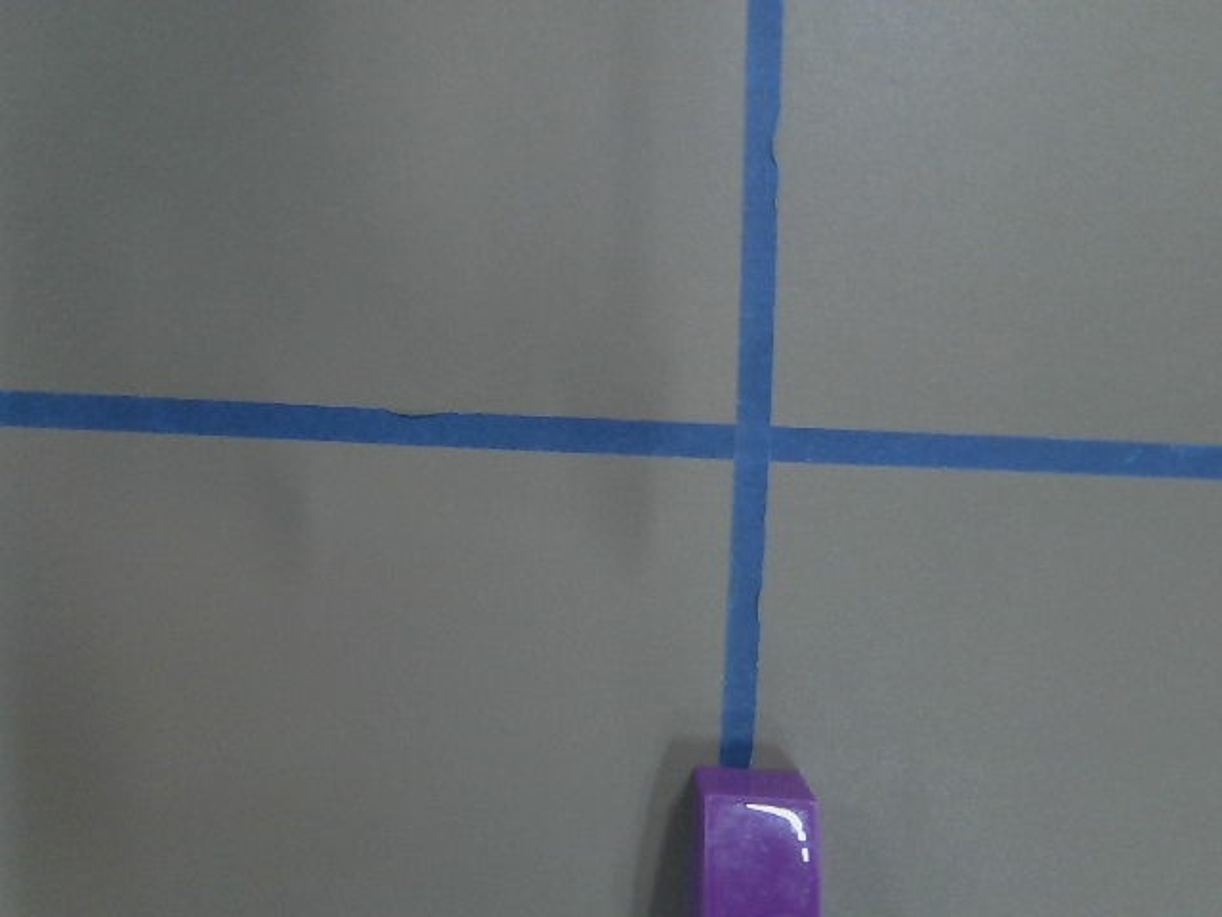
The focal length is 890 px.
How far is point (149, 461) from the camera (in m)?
0.247
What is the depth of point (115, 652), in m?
0.249
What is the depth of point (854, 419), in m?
0.252
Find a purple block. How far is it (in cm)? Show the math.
Location: (757, 831)
Edge pixels: (697, 842), (816, 842)
Size in pixels = 816 - 697 = 119 px
Physical size ~ 3.1 cm
Distance from the camera = focal length * physical size / size in pixels = 890 * 3.1 / 119 = 23.2 cm
